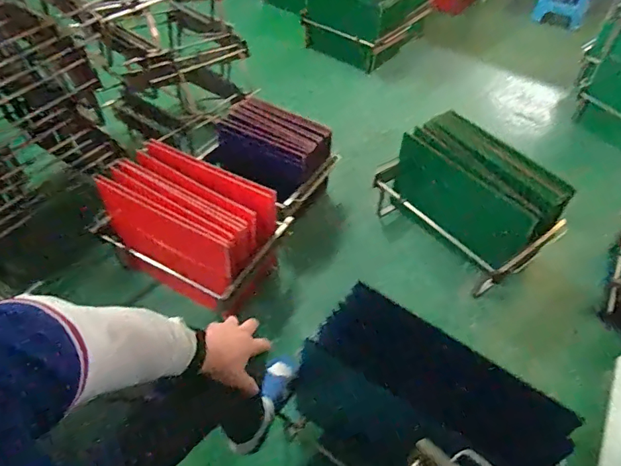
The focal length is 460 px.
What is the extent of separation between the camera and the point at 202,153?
204.6 centimetres

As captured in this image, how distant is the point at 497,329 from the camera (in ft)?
6.035

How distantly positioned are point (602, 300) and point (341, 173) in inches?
47.13

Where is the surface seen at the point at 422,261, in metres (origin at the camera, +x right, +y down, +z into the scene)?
(0.493, 0.127, 2.017)

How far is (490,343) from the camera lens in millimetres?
1811

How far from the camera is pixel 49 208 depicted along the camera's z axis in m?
1.694

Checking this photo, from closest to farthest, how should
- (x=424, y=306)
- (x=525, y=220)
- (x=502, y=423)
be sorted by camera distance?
(x=502, y=423), (x=525, y=220), (x=424, y=306)

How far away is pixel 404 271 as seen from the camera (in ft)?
6.729

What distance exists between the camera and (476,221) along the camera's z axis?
187.4cm

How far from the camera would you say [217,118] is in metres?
2.147

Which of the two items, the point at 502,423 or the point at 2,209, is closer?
the point at 502,423

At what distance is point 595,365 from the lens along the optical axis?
5.377ft

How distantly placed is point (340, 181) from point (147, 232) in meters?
0.928

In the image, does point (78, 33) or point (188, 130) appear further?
point (188, 130)

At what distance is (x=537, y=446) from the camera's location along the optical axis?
1107 mm

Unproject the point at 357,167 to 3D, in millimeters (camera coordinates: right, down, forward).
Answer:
(220, -308, 2153)

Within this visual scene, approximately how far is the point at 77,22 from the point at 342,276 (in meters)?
1.474

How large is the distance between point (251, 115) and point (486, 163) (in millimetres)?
1050

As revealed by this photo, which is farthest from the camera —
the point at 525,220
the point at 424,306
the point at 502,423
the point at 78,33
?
the point at 424,306

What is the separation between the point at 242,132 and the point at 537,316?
4.904 feet

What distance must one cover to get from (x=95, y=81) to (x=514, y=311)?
1.949 metres

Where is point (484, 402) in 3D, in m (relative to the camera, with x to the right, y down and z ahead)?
(0.464, 0.453, 1.217)
